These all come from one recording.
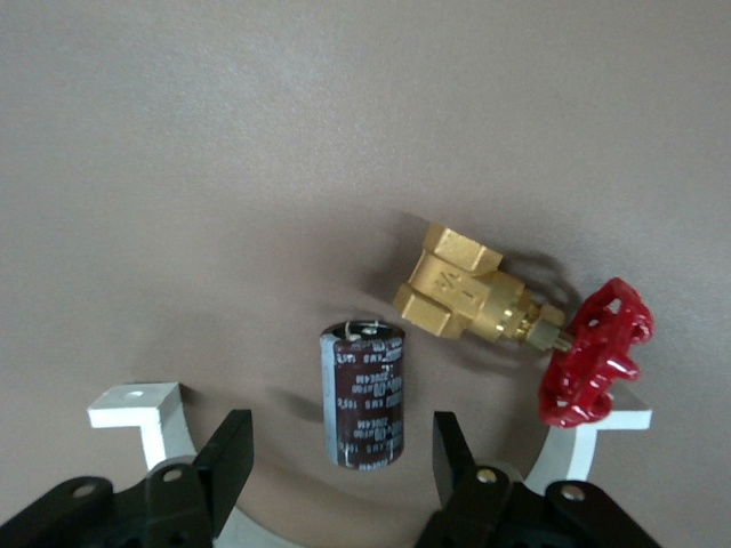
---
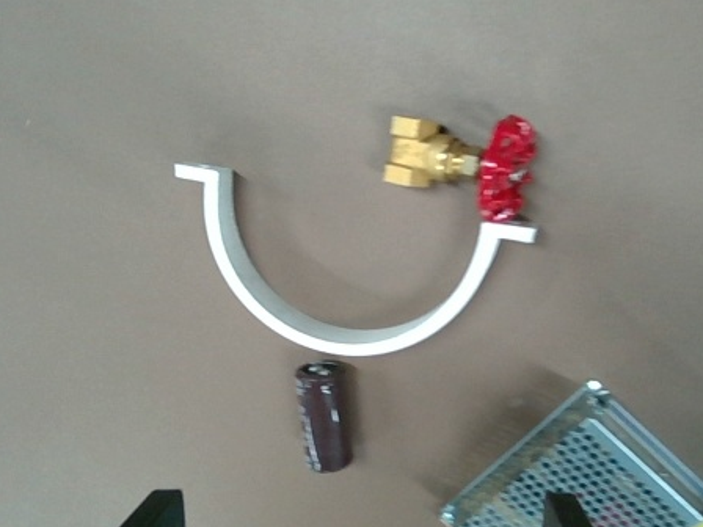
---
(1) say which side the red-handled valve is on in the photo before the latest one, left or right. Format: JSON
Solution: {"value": "right"}
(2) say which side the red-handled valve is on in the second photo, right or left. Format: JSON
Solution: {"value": "right"}
